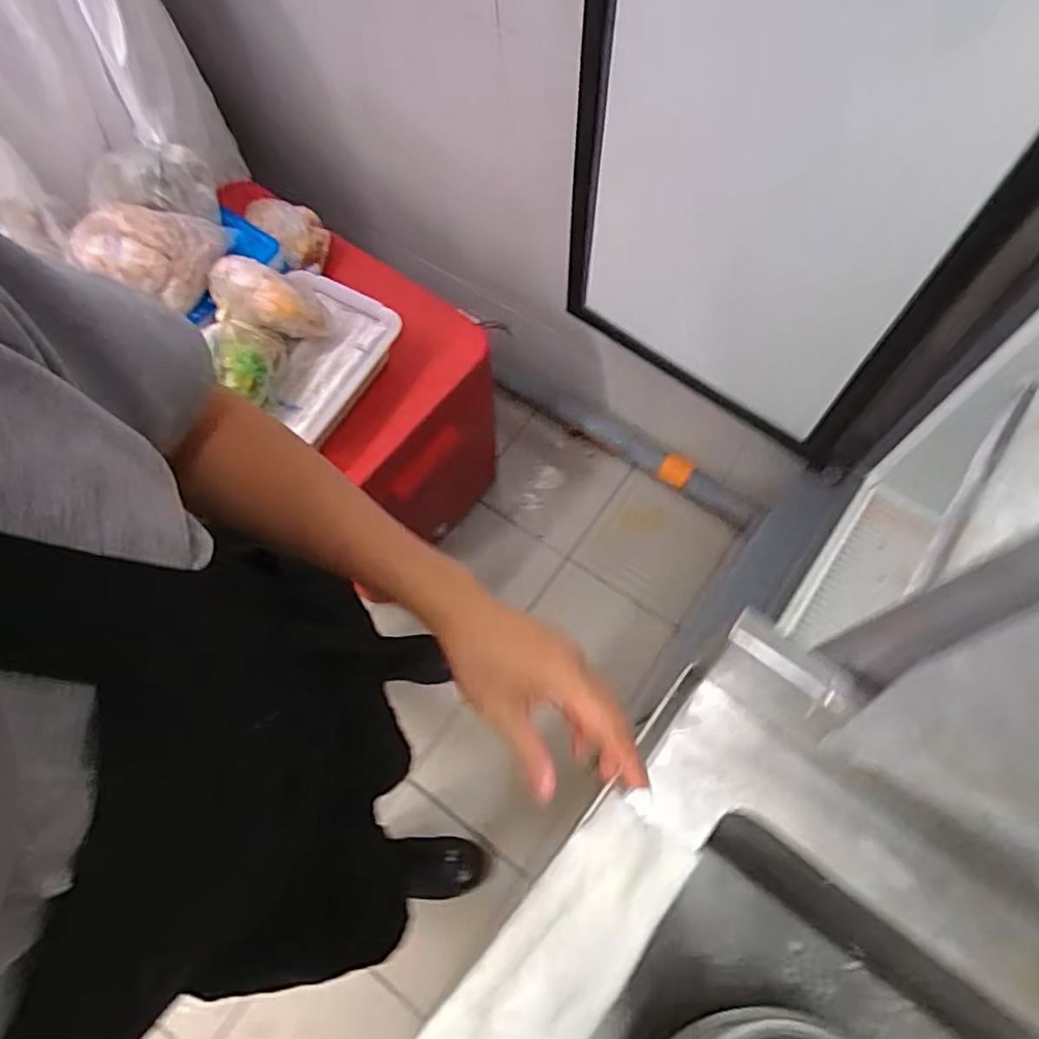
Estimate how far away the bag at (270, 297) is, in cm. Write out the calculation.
Endpoints: (208, 282), (328, 314)
Real size ≈ 18.3 cm
Size in pixels = √((328 − 208)² + (314 − 282)²) = 124 px
Focal length ≈ 650 px
Depth = focal length × real size ÷ size in pixels = 650 × 18.3 ÷ 124 = 95.9 cm
